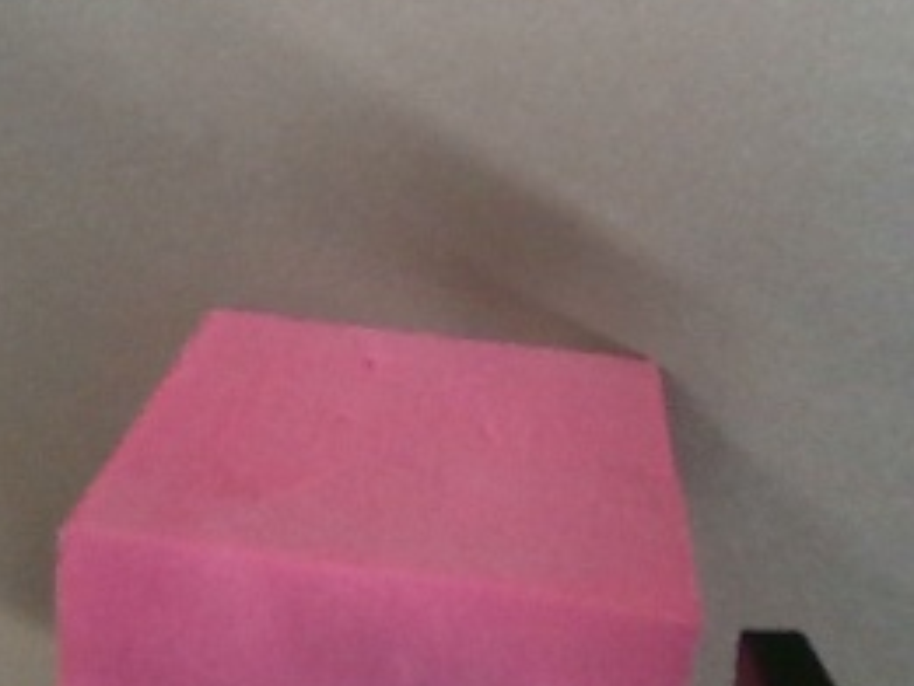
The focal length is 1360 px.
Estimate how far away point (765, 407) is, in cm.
17.8
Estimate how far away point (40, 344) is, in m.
0.187
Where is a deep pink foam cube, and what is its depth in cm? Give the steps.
Location: (379, 600)
Endpoints: (61, 658), (687, 678)
Size in pixels = √((687 - 61)² + (678 - 658)²) = 626 px
Actual size ≈ 5.8 cm
Distance from the camera = focal length · actual size / size in pixels = 1360 · 5.8 / 626 = 12.6 cm
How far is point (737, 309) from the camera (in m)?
0.175
